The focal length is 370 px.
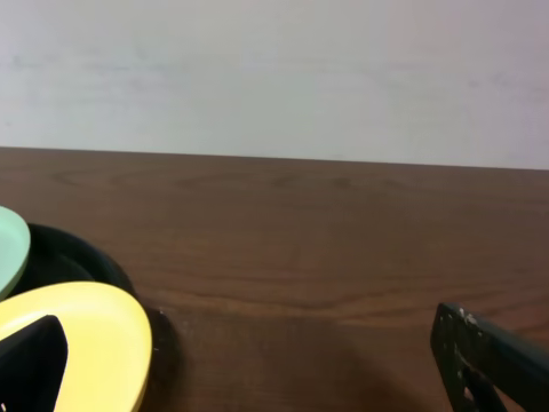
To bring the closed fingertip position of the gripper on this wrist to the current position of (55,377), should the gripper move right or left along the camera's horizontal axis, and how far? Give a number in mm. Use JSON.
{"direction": "left", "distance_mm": 44}

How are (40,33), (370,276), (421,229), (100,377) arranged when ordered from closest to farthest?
(100,377) < (370,276) < (421,229) < (40,33)

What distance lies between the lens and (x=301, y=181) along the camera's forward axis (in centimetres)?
54.3

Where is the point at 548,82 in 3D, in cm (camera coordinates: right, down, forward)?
(37.7, -17.0, 54.8)

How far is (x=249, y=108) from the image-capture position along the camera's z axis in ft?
1.86

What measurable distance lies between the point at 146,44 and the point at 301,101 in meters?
0.24

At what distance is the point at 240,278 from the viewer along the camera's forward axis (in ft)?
1.17

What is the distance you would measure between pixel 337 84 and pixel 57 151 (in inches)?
18.41

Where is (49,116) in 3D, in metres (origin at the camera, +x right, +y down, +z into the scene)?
(-0.373, -0.149, 0.579)

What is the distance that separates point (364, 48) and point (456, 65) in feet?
0.43

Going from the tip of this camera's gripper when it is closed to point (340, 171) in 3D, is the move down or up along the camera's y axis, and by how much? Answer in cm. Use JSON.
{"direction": "up", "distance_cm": 8.8}

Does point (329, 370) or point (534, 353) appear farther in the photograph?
point (329, 370)

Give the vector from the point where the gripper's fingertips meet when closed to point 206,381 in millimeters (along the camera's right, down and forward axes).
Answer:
(-39, 91, 167)

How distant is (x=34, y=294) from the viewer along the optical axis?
0.28 meters

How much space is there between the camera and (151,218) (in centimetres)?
43.8

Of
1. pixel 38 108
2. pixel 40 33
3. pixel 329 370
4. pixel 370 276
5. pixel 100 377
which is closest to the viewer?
pixel 100 377

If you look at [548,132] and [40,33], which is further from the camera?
[548,132]

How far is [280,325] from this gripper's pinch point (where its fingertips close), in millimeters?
227

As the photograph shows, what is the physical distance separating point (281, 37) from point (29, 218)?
407mm

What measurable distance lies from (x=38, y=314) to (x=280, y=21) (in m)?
0.45

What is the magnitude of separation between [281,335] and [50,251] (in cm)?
24.6

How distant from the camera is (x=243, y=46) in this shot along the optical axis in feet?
1.72

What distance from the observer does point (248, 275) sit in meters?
0.36

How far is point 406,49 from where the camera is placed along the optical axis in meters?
0.53

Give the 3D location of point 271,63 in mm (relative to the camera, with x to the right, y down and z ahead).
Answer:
(-5, -205, 535)

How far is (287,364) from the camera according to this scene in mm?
280
